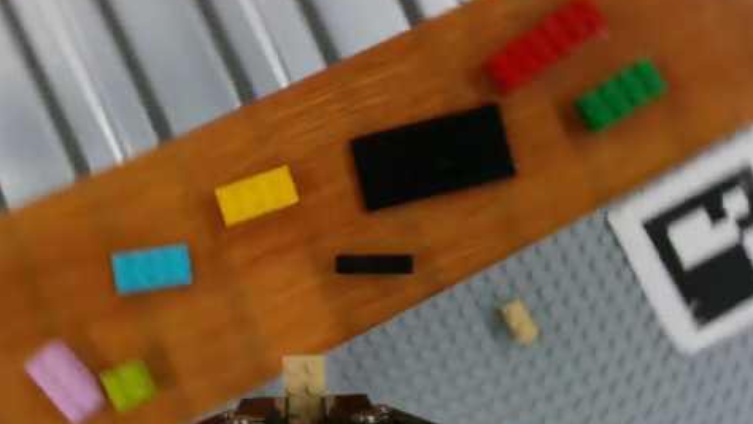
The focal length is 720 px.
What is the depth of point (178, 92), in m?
0.314
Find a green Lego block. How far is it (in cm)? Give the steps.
Location: (129, 381)
Opposite edges: (109, 395), (149, 376)
Apparent size = sqrt((149 - 109)**2 + (395 - 376)**2) = 44 px
Physical size ~ 1.9 cm
Distance from the camera = focal length * physical size / apparent size = 720 * 1.9 / 44 = 31.1 cm
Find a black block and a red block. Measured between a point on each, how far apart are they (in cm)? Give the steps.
Black block: at (432, 158), depth ~ 30.0 cm
Red block: at (545, 45), depth ~ 29.1 cm
Offset across the image ~ 6.3 cm
Depth offset = 30.0 - 29.1 = 0.9 cm
Total distance = sqrt(offset across the image**2 + depth offset**2) = sqrt(6.3**2 + 0.9**2) = 6.4 cm
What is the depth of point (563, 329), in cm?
29.7
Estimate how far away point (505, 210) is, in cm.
30.3
